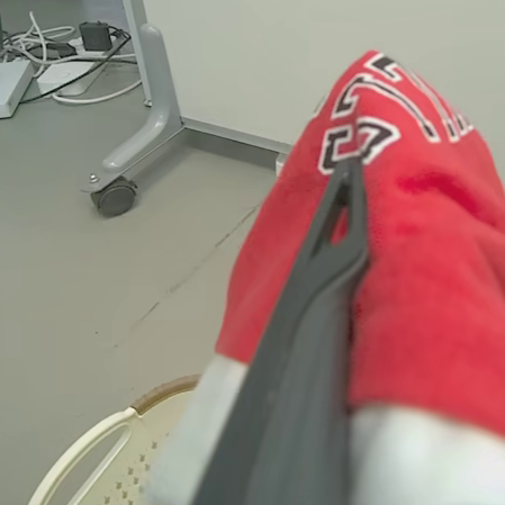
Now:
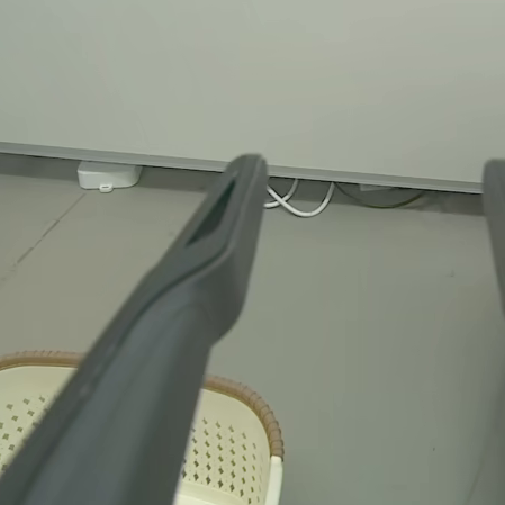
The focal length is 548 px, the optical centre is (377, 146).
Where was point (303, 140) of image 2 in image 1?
out of view
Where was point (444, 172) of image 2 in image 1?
out of view
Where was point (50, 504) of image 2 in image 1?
on the gripper
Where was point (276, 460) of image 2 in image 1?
out of view
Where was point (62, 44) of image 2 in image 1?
[280, 40]
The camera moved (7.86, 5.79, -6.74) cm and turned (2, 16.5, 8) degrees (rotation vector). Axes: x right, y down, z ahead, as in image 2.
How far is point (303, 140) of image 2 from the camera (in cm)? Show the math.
Same point in image 1: out of view, so can't triangulate
Estimated depth ~ 83.1 cm
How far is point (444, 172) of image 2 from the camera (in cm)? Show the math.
Same point in image 1: out of view, so can't triangulate
Estimated depth ~ 84.5 cm
